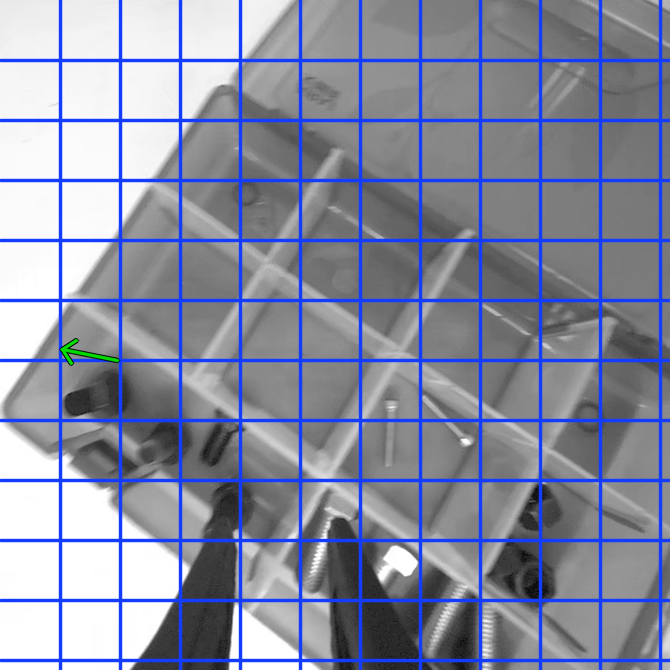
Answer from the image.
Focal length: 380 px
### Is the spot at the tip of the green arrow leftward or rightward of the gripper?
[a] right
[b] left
b

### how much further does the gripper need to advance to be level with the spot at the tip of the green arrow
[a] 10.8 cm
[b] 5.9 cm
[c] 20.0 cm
a

